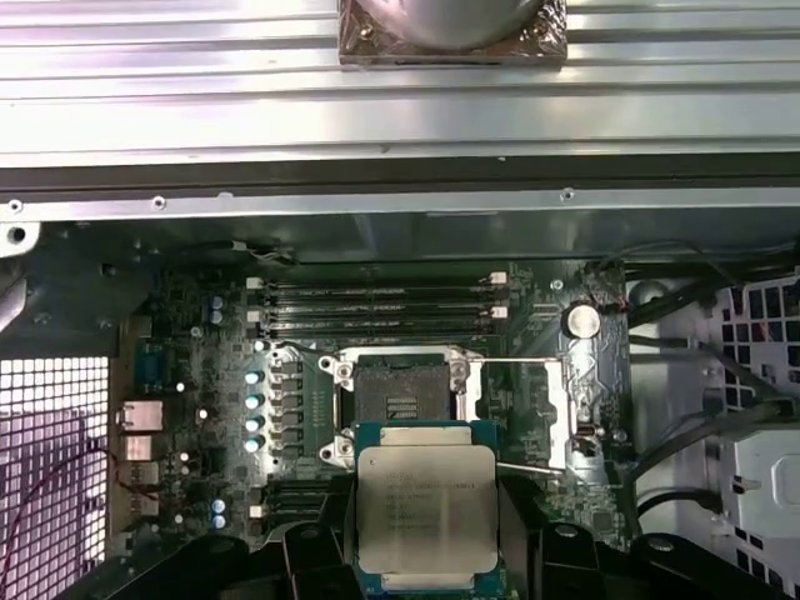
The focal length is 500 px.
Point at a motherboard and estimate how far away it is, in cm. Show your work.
Position in the image: (265, 361)
Opposite edges: (123, 404), (630, 404)
Size in pixels = 630 - 123 = 507 px
Actual size ≈ 30.3 cm
Depth = focal length · actual size / size in pixels = 500 · 30.3 / 507 = 29.9 cm
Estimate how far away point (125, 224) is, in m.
0.173
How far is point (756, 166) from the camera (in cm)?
16.4
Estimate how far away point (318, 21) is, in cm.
34.7
